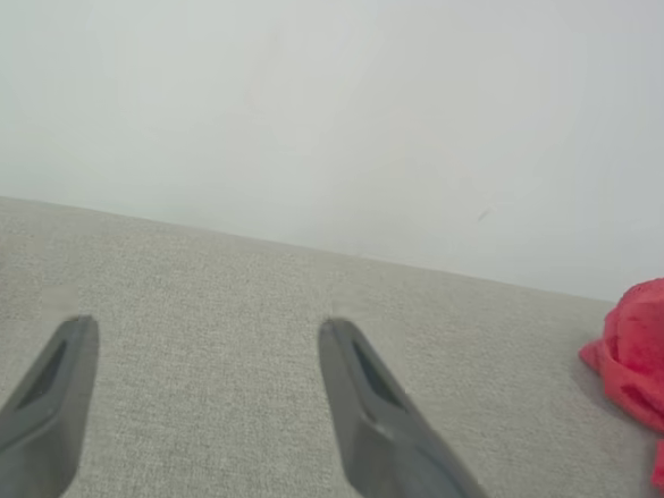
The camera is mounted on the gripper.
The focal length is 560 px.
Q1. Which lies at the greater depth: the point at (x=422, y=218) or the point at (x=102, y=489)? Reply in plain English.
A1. Probably the point at (x=422, y=218).

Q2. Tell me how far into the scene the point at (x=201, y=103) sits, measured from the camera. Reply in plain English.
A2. The depth is 58.3 cm.

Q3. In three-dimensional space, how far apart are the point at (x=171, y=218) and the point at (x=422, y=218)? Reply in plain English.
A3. ~28.5 cm

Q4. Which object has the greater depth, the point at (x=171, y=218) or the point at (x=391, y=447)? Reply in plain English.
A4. Looks like the point at (x=171, y=218).

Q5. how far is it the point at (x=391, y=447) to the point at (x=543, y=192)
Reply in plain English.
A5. It comes to 64.8 cm.

